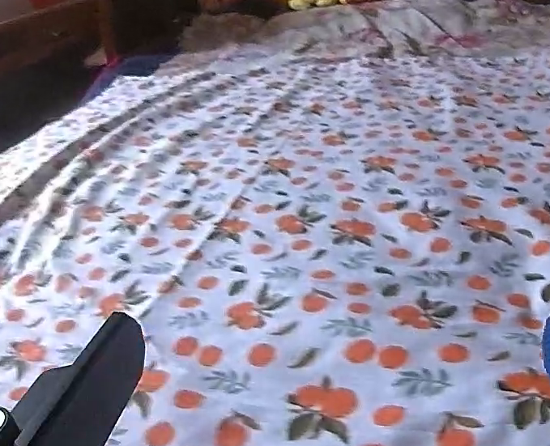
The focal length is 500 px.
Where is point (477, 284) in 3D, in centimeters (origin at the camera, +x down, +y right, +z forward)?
(5.6, 17.3, 40.4)

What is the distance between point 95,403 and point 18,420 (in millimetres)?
18

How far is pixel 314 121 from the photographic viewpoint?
0.842 m

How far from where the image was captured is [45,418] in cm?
7.9

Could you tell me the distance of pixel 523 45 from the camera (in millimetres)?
1137

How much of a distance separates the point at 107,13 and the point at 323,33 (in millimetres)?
715

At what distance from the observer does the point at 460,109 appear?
779 millimetres

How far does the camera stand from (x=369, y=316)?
38.5 centimetres

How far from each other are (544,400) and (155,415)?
258 millimetres

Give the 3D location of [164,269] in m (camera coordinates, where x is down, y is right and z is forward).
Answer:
(0.049, -0.115, 0.511)

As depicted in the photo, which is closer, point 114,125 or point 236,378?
point 236,378

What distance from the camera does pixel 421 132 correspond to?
72.1 centimetres

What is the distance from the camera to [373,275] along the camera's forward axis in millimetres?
439

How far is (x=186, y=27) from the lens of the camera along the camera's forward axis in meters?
1.760

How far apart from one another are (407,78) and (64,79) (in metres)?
1.406

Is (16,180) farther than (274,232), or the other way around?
(16,180)

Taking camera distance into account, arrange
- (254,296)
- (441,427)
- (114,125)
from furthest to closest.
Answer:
(114,125) > (254,296) > (441,427)

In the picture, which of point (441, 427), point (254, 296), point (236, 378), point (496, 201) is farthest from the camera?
point (496, 201)

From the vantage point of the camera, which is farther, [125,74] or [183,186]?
[125,74]

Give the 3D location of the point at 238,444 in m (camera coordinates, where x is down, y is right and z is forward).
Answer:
(0.141, -0.027, 0.296)

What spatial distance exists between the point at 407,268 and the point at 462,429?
19.6 cm

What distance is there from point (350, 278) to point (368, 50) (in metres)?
0.987

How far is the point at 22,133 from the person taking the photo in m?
1.568
